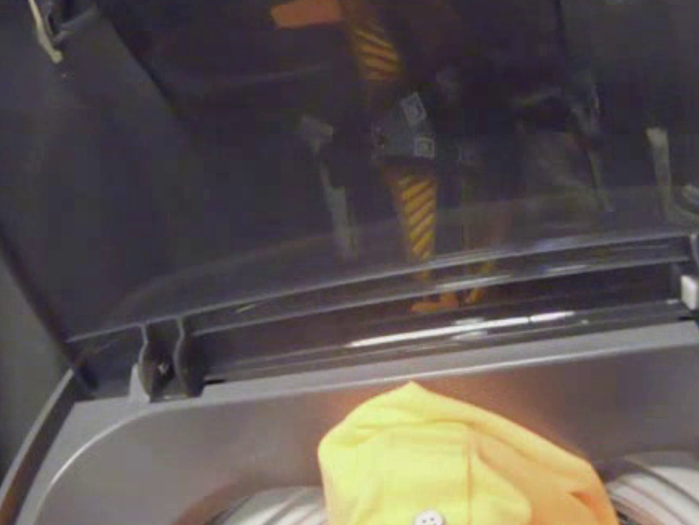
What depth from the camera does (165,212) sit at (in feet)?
0.747

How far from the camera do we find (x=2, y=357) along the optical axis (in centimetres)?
28.0

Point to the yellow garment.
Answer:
(459,516)

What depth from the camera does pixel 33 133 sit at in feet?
0.845

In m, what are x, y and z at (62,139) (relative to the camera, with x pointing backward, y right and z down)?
(-0.248, -0.153, -0.083)

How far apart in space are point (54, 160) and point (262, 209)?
13.8cm

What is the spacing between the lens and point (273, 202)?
211 millimetres

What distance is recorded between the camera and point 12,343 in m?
0.286

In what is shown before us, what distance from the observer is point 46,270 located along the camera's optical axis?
264 mm

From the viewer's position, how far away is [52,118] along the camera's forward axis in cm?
25.0

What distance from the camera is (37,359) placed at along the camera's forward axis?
292 millimetres

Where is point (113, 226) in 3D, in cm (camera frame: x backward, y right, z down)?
(-24.0, -11.4, -2.5)
